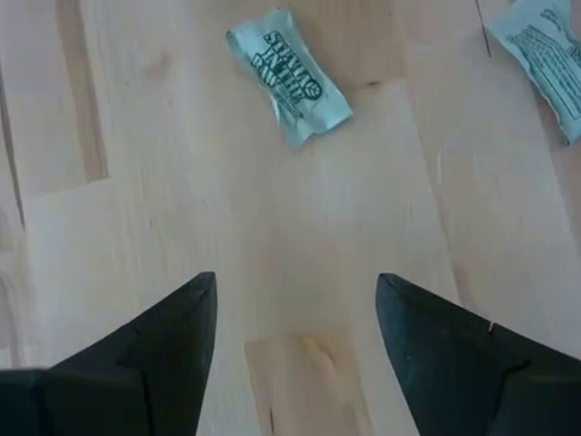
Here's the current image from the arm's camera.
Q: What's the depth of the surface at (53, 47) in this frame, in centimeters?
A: About 17.1 cm
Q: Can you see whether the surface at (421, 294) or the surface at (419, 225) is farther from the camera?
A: The surface at (419, 225)
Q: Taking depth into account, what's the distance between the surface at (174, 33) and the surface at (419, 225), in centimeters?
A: About 13.2 cm
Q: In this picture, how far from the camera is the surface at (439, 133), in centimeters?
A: About 16.0 cm
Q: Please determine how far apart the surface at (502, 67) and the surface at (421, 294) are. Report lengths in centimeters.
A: About 11.7 cm
